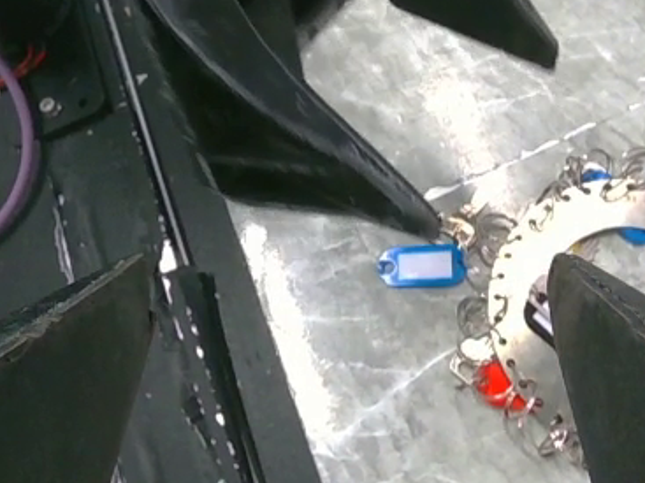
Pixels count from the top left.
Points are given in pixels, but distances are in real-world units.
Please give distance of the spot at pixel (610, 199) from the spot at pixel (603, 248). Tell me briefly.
Around 2.8 cm.
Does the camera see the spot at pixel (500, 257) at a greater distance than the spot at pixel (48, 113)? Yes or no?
no
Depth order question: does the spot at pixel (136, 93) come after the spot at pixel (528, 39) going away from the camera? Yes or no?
yes
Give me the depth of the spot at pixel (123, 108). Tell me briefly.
Around 45.7 cm.
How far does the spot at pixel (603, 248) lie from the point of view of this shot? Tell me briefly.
35.6 cm.
